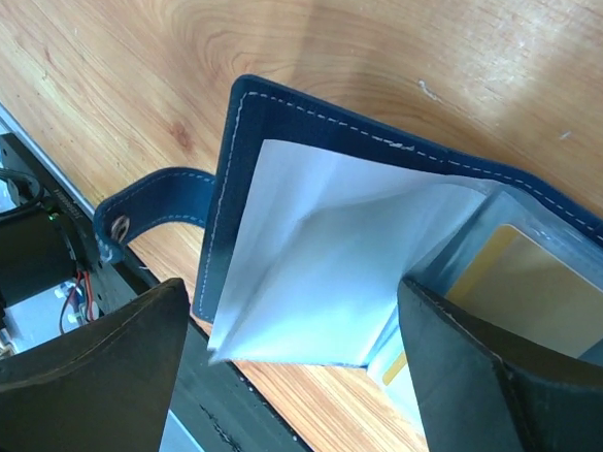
- Gripper needs to go left or right to reach the tan-yellow credit card @ (515,289)?
- right
- What's the range from the camera to the tan-yellow credit card @ (515,289)? No need to be exact.
- 5 in
